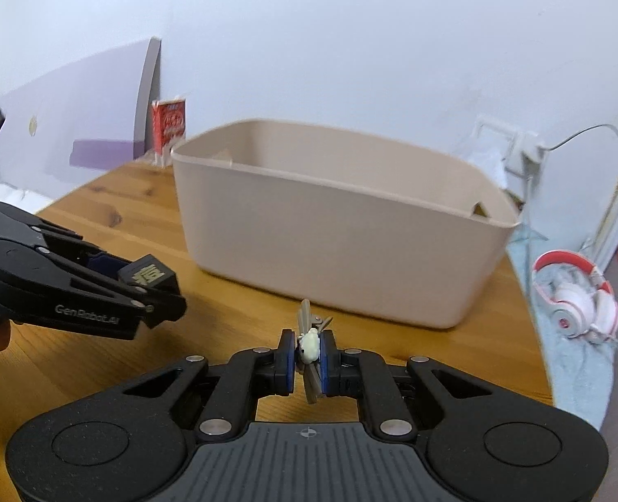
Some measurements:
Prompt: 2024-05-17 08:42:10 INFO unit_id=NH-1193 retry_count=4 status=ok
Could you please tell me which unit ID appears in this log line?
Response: NH-1193

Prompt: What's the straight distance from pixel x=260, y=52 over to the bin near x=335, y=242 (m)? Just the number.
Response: 0.578

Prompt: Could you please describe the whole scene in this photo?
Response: A large open container stands on a table against a plain wall, with a gripper in the foreground holding a small object between its tips. Another gripper reaches in from the left, and a small carton stands behind the container. Headphones and a plugged-in cable can be seen on the right.

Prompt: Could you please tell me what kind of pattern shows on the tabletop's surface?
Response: Wood grain with a knot

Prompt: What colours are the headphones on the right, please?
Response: The headphones are red and white.

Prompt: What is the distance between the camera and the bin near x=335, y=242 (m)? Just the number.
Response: 0.211

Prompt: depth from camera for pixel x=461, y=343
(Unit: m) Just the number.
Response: 0.243

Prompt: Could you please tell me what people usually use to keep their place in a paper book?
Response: A bookmark

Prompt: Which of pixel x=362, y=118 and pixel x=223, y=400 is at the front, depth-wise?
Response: pixel x=223, y=400

